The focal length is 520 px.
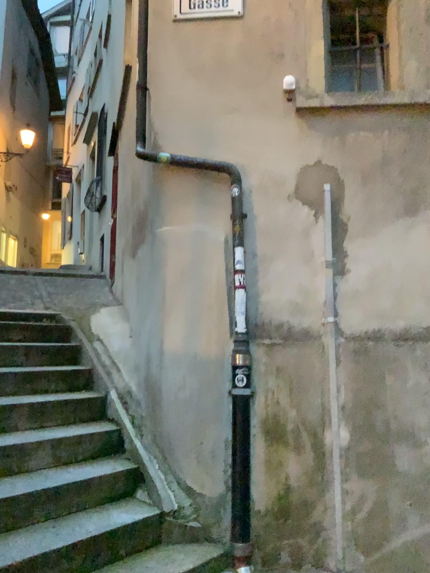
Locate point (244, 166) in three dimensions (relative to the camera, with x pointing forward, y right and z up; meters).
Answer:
(3.46, 0.20, 0.81)

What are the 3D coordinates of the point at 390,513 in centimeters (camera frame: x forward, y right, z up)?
(292, 98, -127)

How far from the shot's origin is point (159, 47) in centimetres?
365

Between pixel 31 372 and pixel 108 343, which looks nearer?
pixel 31 372

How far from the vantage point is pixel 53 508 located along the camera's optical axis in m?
2.79

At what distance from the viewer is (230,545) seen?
2.95 metres

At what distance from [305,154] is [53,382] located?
98.5 inches

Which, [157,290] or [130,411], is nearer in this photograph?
[157,290]

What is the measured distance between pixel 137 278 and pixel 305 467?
5.51ft

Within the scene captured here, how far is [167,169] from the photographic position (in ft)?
11.7

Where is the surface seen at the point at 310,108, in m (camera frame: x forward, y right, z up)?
(3.45, 0.64, 1.20)

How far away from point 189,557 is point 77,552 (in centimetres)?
59

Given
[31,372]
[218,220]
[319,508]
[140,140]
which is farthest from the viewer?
[31,372]

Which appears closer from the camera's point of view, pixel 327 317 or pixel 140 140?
pixel 327 317

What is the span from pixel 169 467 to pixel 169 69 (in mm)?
2695

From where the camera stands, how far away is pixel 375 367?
10.2ft

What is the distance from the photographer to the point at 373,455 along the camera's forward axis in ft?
9.80

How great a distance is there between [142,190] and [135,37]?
1145 millimetres

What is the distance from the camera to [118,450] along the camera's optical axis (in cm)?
346

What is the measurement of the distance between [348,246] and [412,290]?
0.47m

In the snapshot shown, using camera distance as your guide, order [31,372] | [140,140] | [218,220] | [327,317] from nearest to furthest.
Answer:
[327,317], [218,220], [140,140], [31,372]

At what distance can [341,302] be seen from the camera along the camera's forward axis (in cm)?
321

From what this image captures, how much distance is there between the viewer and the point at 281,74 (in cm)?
351
